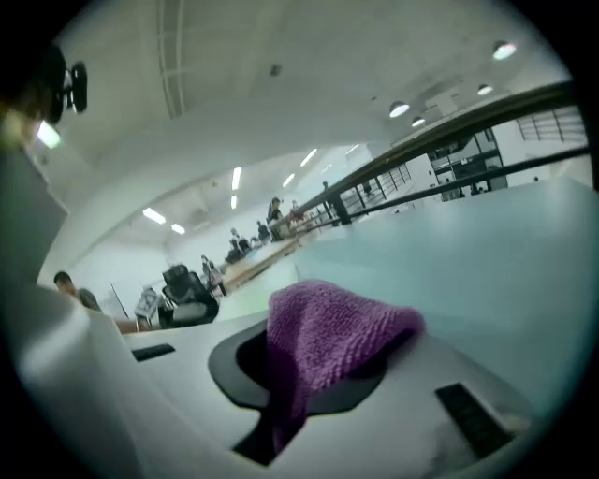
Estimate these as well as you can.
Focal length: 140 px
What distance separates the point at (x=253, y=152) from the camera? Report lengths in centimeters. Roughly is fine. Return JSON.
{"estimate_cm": 226}
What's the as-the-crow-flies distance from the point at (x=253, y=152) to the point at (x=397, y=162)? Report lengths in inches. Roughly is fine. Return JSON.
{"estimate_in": 97}
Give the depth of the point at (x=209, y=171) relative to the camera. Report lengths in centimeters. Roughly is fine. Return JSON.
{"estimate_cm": 189}
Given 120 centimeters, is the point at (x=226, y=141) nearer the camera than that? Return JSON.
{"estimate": false}
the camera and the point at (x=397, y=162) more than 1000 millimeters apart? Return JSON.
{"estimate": false}
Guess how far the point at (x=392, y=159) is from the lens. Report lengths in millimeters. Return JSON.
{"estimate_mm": 535}
